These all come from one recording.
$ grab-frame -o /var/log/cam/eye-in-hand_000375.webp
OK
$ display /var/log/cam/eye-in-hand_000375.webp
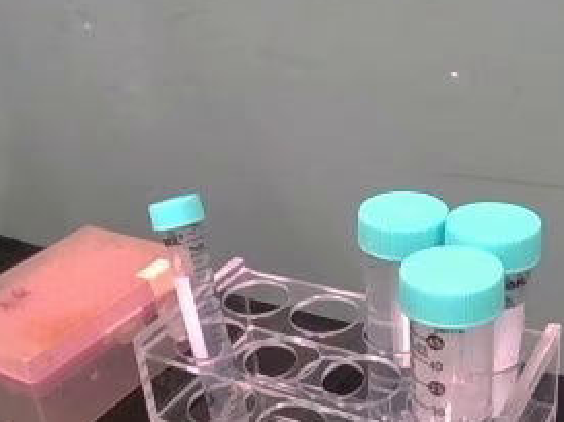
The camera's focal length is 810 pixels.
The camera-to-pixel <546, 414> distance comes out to 12.4 inches.
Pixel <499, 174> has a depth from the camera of 26.4 inches.
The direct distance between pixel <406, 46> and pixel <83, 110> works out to 15.9 inches.
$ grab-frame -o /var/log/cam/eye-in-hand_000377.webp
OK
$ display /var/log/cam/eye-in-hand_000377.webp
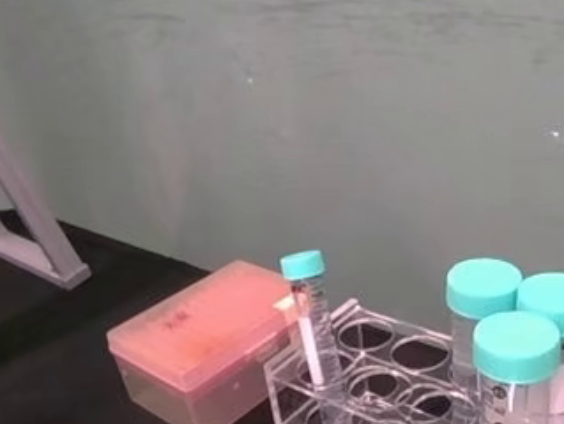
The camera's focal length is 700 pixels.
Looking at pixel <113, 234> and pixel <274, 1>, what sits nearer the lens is pixel <274, 1>.
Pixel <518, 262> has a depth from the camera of 28.3 inches.
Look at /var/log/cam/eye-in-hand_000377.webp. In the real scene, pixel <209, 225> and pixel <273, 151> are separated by 8.7 inches, point to point.
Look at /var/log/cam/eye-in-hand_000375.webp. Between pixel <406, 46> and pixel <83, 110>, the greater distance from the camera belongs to pixel <83, 110>.
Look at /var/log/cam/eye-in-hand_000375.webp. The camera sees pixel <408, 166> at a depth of 28.2 inches.
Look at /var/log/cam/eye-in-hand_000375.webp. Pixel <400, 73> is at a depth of 26.8 inches.
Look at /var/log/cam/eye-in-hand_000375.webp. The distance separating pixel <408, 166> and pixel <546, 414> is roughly 16.4 inches.
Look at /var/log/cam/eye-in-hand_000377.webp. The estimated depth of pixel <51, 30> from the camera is 46.1 inches.
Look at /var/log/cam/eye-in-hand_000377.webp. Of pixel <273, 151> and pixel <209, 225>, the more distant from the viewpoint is pixel <209, 225>.
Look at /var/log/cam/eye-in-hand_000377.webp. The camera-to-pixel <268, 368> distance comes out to 14.0 inches.
